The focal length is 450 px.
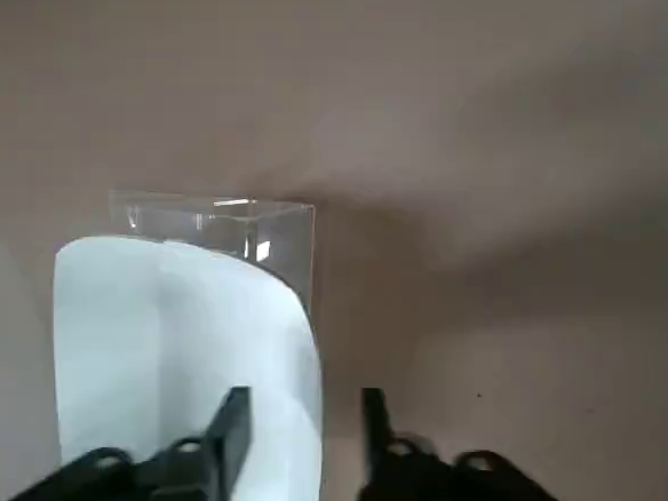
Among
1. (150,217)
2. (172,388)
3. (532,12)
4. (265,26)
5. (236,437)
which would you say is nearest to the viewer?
(236,437)

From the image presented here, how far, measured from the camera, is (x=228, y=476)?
0.117 m

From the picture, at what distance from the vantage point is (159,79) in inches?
11.11

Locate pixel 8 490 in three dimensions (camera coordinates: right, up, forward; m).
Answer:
(-0.305, -0.225, 0.403)

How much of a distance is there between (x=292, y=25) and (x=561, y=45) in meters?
0.139

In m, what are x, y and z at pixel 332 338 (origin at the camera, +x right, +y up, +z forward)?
(-0.001, -0.055, 0.275)

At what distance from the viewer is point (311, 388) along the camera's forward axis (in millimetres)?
164

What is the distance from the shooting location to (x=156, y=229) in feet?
0.988

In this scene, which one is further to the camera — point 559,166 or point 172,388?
point 559,166

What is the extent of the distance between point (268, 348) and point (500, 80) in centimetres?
17.1

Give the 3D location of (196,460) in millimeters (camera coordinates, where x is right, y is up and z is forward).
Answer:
(-32, -49, 101)

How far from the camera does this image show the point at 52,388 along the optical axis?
36.2cm

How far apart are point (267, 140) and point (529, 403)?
0.213 metres

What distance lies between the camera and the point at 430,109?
23.5 cm

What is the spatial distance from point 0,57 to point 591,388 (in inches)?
17.31

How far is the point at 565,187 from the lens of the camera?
8.70 inches

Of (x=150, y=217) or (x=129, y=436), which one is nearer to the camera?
(x=129, y=436)

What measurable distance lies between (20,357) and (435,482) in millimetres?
389

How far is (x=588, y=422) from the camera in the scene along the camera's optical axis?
23.5 centimetres

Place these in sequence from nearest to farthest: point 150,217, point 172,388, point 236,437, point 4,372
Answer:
point 236,437 → point 172,388 → point 150,217 → point 4,372

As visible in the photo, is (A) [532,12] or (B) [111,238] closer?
(B) [111,238]

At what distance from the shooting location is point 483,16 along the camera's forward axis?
220mm

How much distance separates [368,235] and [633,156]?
134 mm
